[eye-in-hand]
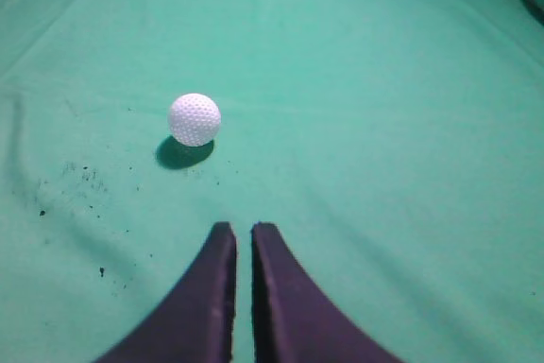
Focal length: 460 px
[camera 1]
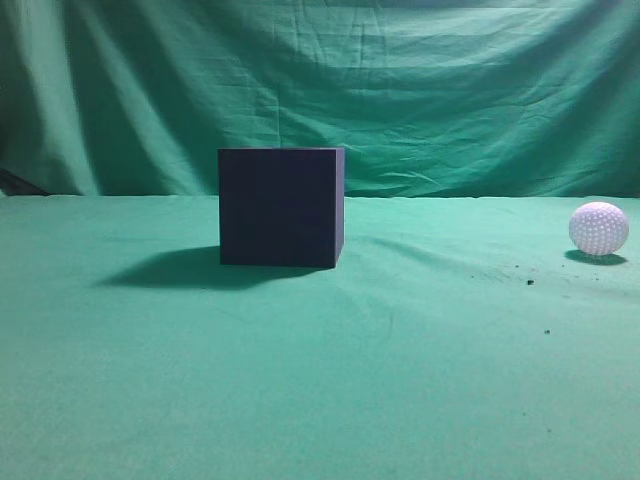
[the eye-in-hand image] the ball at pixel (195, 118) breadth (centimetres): 3.7
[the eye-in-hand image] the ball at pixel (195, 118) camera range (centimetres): 32.8
